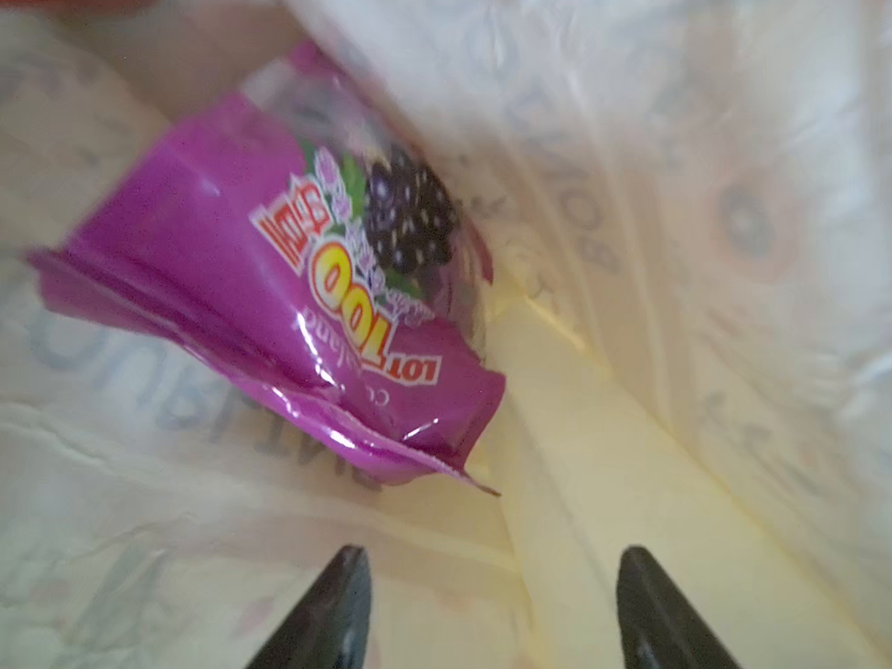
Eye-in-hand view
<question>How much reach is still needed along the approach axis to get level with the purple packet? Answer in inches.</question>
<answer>2.1 inches</answer>
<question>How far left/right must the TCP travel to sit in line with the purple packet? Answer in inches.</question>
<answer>Left by 2.2 inches</answer>
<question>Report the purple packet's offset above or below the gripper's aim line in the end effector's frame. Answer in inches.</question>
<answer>Up by 2.0 inches</answer>
